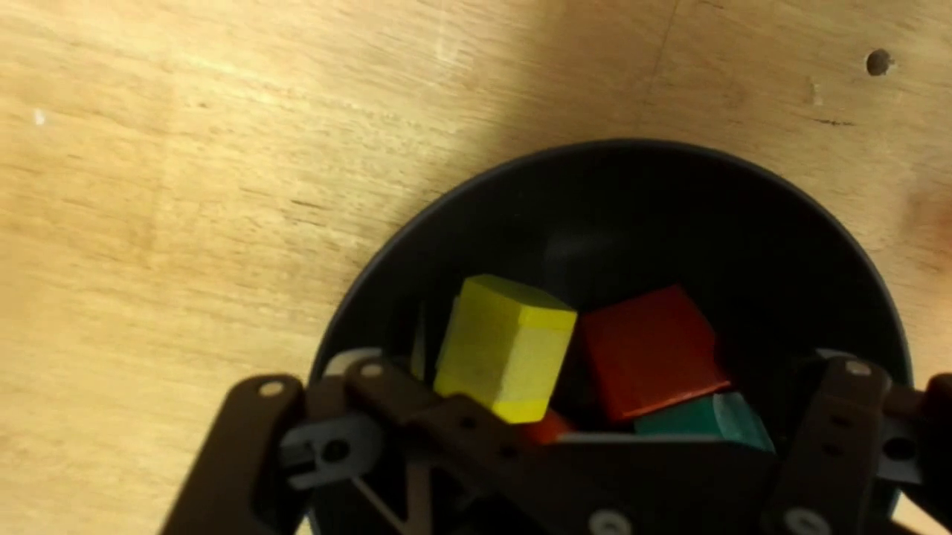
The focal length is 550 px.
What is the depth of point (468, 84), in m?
0.193
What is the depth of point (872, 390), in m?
0.108
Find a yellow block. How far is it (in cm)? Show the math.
Position in the image: (510, 325)
Edges: (447, 330), (560, 367)
Span in the image = √((560 - 447)² + (367 - 330)²) = 119 px
Physical span ≈ 3.8 cm
Depth = focal length × physical span / span in the image = 550 × 3.8 / 119 = 17.6 cm
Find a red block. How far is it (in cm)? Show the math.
Position in the image: (645, 335)
Edges: (593, 371), (712, 332)
Span in the image = √((712 - 593)² + (371 - 332)²) = 125 px
Physical span ≈ 4.2 cm
Depth = focal length × physical span / span in the image = 550 × 4.2 / 125 = 18.5 cm
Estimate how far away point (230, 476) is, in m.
0.084
